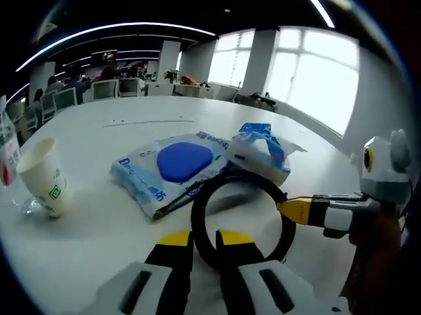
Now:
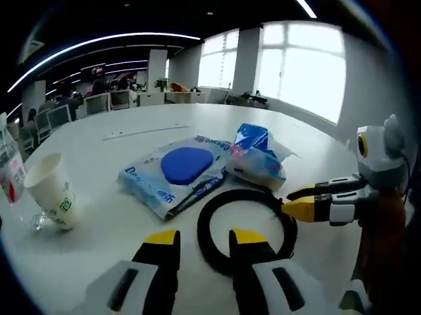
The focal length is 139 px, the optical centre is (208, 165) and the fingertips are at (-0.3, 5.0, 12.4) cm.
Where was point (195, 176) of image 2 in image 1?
[191, 174]
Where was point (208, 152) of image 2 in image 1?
[209, 150]
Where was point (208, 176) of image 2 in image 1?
[204, 176]
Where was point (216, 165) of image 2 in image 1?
[215, 164]
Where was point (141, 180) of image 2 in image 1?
[134, 173]
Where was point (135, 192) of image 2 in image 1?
[127, 186]
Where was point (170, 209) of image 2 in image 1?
[160, 208]
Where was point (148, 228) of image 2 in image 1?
[138, 225]
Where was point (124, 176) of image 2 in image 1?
[117, 168]
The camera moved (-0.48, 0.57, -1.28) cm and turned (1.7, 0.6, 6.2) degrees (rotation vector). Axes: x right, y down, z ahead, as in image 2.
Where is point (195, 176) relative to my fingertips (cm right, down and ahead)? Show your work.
Match in image 1: (191, 174)
Lens distortion: small
Corrected for the turn = (191, 174) rotated by (-1.7, -0.6, -6.2) degrees = (191, 180)
Shift in x = 191 - 195 = -4 px, too small to triangulate
Depth ~ 21.4 cm
Right of the camera = (x - centre x) * depth / focal length = (195 - 208) * 21.4 / 139 = -2.0 cm
Down from the camera = (y - centre y) * depth / focal length = (176 - 165) * 21.4 / 139 = 1.7 cm
From the fingertips = (right, down, depth) - fingertips = (-2.0, 1.7, 21.4) - (-0.3, 5.0, 12.4) = (-1.7, -3.3, 9.0) cm
Is that point where the fingertips would close? no
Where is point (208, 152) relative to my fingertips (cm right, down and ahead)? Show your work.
Match in image 1: (209, 150)
Lens distortion: small
Corrected for the turn = (209, 150) rotated by (-1.7, -0.6, -6.2) degrees = (206, 154)
Shift in x = 206 - 208 = -2 px, too small to triangulate
Depth ~ 27.9 cm
Right of the camera = (x - centre x) * depth / focal length = (208 - 208) * 27.9 / 139 = 0.0 cm
Down from the camera = (y - centre y) * depth / focal length = (152 - 165) * 27.9 / 139 = -2.6 cm
From the fingertips = (right, down, depth) - fingertips = (0.0, -2.6, 27.9) - (-0.3, 5.0, 12.4) = (0.3, -7.6, 15.5) cm
Is that point where the fingertips would close? no
